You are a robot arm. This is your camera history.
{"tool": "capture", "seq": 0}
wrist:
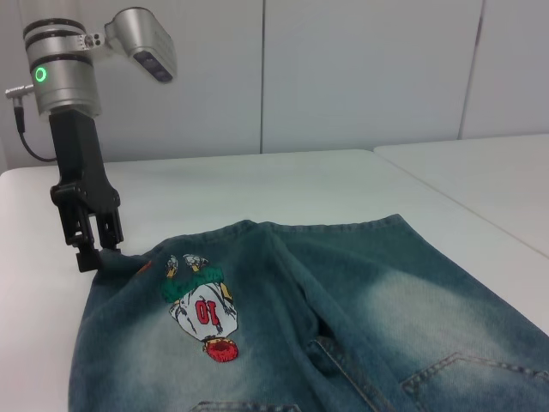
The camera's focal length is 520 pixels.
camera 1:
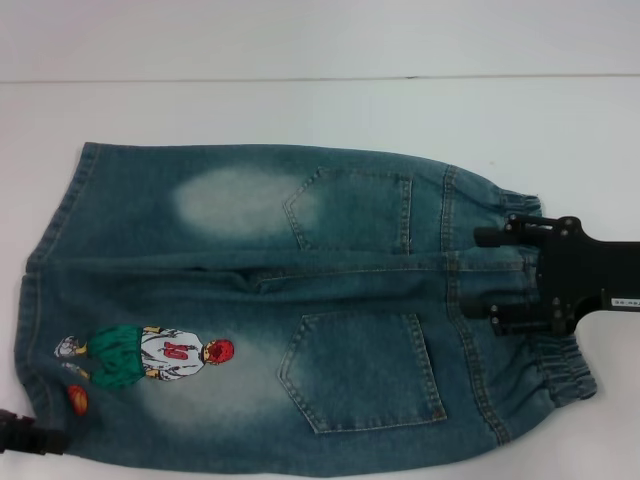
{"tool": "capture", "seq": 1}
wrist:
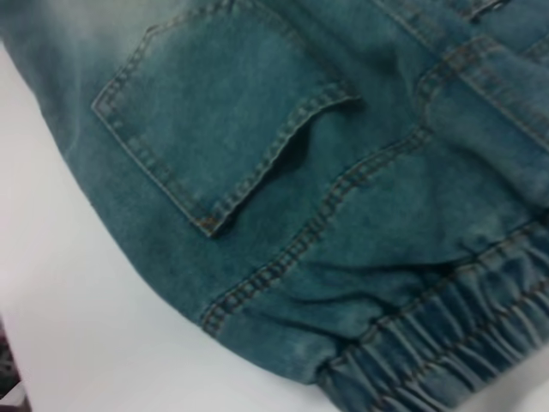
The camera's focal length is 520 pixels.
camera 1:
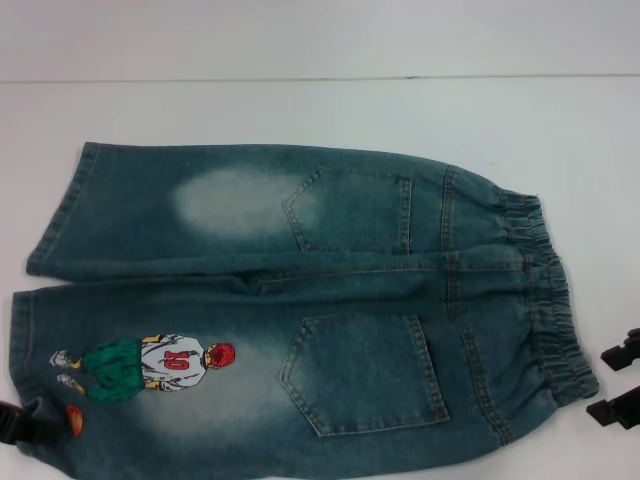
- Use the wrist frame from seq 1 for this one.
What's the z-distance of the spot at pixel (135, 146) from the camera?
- 31.4 cm from the camera.
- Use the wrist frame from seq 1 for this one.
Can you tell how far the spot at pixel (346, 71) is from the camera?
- 29.3 cm, roughly.
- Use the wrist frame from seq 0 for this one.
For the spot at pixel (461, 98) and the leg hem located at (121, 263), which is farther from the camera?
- The more distant is the spot at pixel (461, 98).
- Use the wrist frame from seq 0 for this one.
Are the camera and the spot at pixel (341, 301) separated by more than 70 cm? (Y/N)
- N.
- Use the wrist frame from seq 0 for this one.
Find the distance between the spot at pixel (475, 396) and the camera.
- Roughly 37.4 cm from the viewpoint.
